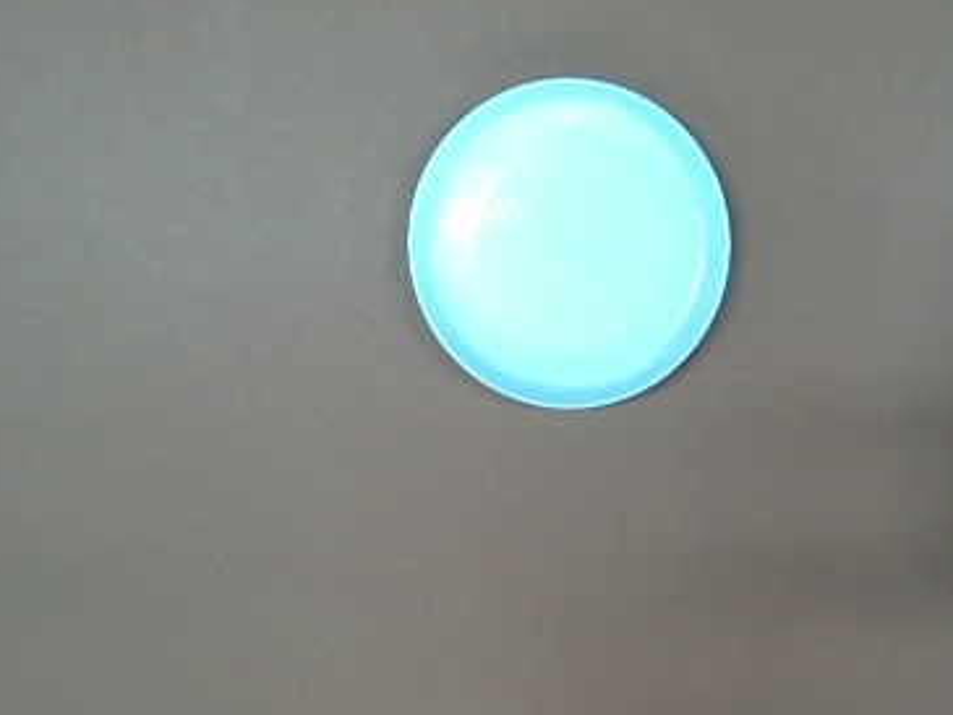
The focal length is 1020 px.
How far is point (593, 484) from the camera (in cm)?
62.7
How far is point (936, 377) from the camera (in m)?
0.612
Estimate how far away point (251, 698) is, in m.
0.658
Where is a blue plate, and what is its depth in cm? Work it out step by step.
Location: (567, 223)
Endpoints: (537, 82), (601, 404)
Size in pixels = √((601 - 537)² + (404 - 82)²) = 328 px
Physical size ≈ 18.5 cm
Distance = focal length · physical size / size in pixels = 1020 · 18.5 / 328 = 57.5 cm
